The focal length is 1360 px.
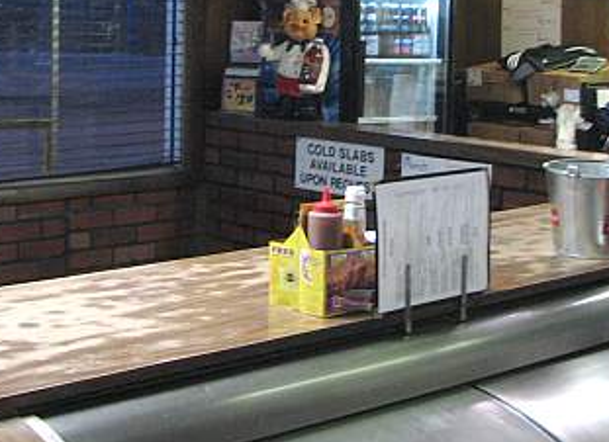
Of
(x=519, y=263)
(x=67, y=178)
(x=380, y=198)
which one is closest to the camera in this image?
(x=380, y=198)

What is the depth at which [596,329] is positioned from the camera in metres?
2.60

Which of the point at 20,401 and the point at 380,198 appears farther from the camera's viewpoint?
the point at 380,198

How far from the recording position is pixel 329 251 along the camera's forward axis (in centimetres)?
225

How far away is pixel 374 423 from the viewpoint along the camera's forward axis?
85.3 inches

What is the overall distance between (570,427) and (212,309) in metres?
0.64

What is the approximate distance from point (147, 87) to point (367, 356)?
4.11 meters

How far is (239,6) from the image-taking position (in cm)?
634

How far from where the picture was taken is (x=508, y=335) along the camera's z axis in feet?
7.93

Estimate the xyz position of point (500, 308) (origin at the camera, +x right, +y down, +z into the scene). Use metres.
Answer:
(0.36, 0.16, 2.52)

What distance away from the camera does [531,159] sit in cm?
468

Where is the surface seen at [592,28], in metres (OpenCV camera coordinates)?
(1.50, -1.00, 6.99)

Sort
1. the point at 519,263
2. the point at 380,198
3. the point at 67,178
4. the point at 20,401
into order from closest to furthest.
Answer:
the point at 20,401 → the point at 380,198 → the point at 519,263 → the point at 67,178

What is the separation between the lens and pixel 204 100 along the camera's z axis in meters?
6.28

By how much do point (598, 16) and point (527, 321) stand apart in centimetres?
478

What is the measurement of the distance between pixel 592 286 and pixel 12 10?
11.6 ft

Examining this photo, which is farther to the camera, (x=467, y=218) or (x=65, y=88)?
(x=65, y=88)

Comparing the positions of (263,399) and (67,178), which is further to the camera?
(67,178)

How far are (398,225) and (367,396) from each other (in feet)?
0.92

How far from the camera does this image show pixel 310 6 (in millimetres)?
5962

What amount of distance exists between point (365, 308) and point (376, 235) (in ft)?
0.44

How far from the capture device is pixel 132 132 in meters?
6.12

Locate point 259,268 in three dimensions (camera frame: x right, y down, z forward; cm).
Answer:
(-9, 9, 268)
